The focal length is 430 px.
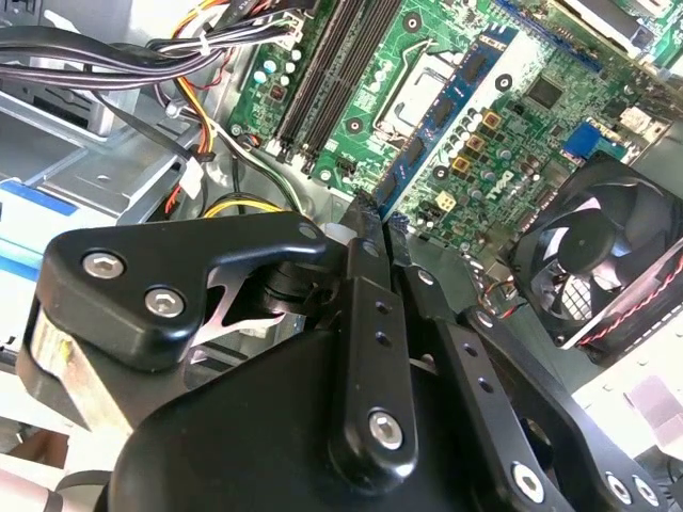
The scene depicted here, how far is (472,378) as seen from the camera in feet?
0.27

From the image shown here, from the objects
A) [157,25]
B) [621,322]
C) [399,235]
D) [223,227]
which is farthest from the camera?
[157,25]

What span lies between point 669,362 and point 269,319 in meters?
0.21

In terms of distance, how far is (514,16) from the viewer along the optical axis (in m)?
0.26

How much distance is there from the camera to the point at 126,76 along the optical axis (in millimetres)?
212

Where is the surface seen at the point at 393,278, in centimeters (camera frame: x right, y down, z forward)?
(1.6, 0.7, 12.6)

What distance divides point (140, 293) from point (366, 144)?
10.18 inches

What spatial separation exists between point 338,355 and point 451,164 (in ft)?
0.87

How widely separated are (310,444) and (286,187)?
10.77 inches

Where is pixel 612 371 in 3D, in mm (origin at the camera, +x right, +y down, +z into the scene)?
(139, 60, 214)

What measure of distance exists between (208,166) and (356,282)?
0.27m

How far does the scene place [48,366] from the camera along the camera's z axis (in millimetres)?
78

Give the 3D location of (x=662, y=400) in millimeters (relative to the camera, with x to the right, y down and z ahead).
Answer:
(244, 111, 316)

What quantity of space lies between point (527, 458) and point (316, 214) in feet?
0.96

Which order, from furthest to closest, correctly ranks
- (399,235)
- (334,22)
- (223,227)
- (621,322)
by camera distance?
(334,22)
(621,322)
(399,235)
(223,227)

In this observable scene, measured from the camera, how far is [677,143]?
25.2 cm

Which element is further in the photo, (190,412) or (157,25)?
(157,25)

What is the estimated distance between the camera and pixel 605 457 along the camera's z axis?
0.269 ft

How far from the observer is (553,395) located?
0.10m

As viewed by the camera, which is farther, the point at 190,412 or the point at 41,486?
the point at 41,486

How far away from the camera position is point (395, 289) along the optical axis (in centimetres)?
12.1

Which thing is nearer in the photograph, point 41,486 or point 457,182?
point 457,182

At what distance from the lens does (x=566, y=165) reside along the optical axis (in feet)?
1.03
